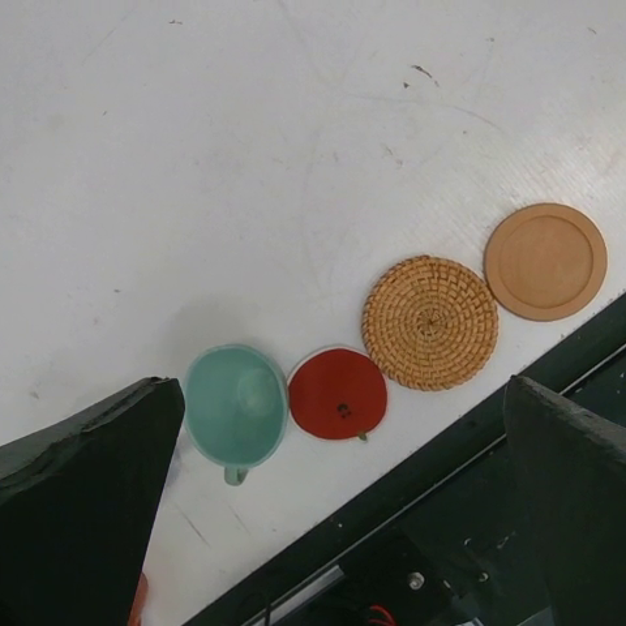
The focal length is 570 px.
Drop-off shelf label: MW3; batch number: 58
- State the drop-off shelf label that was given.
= The drop-off shelf label is MW3.
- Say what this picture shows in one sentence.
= A green cup and three round coasters, one red, one woven and one plain tan, sit in a row on a scuffed white surface between dark gripper fingers.
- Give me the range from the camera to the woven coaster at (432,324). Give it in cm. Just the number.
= 45.3
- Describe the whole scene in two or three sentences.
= A scuffed white tabletop is seen from above, with a mint green cup, a red coaster, a woven coaster and a plain tan coaster lined up in a diagonal row. Two dark gripper fingers reach in from the lower left and lower right. Beyond the table's edge is a dark area with some hardware and a bit of red wire.
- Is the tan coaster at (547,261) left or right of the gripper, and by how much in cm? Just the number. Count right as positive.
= 15.6
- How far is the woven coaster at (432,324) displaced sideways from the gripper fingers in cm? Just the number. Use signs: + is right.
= 7.2
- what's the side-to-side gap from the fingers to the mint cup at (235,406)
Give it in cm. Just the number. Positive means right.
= -9.1
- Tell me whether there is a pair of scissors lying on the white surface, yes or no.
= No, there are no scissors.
